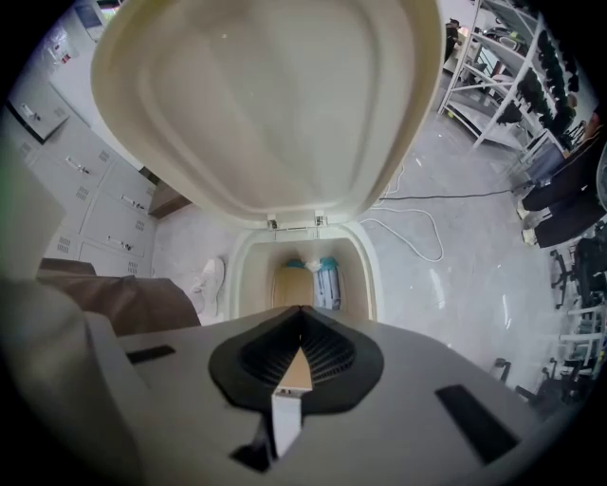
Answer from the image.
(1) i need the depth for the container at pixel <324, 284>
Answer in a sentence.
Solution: I'd estimate 433 mm.
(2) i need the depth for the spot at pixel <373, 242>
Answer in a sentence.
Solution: I'd estimate 580 mm.
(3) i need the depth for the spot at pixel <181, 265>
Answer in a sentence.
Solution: I'd estimate 672 mm.
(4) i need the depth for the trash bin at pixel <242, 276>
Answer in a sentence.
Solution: I'd estimate 209 mm.
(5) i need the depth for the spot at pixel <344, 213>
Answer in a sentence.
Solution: I'd estimate 185 mm.
